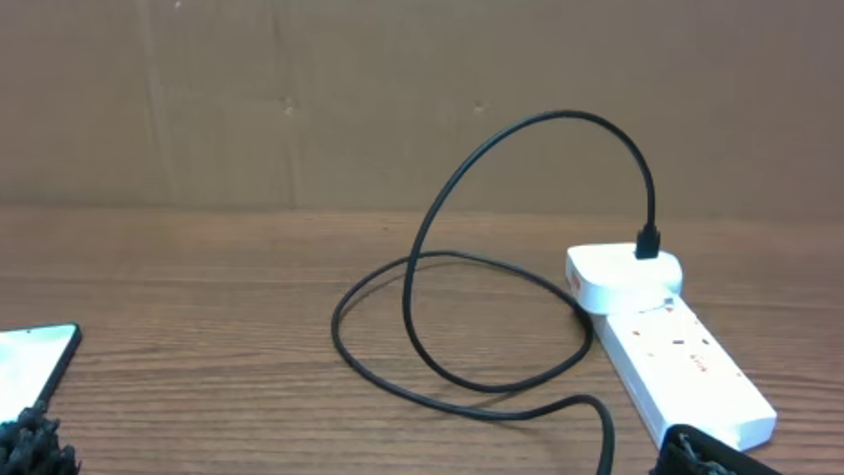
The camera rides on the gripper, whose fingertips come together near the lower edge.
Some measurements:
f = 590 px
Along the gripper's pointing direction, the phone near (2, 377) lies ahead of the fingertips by 0.24 m.
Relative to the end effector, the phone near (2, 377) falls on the left.
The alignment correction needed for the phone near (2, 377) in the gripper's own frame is 0.25 m to the left and 0.18 m down.
